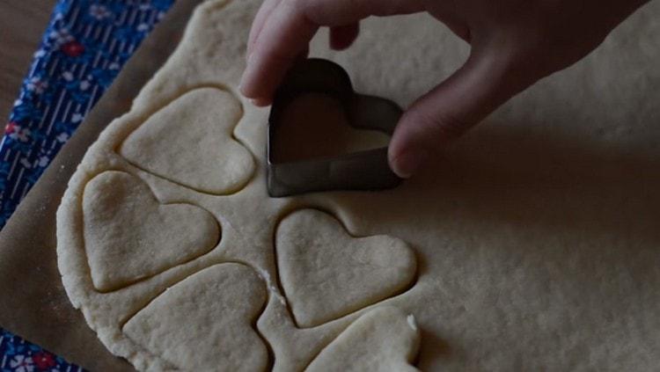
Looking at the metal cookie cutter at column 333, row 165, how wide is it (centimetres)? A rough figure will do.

It's about 5 centimetres across.

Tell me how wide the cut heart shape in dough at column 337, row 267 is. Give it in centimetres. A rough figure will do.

That'd be about 5 centimetres.

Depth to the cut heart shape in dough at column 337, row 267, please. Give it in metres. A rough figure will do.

About 0.53 metres.

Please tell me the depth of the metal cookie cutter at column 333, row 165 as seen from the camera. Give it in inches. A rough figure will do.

About 21 inches from the camera.

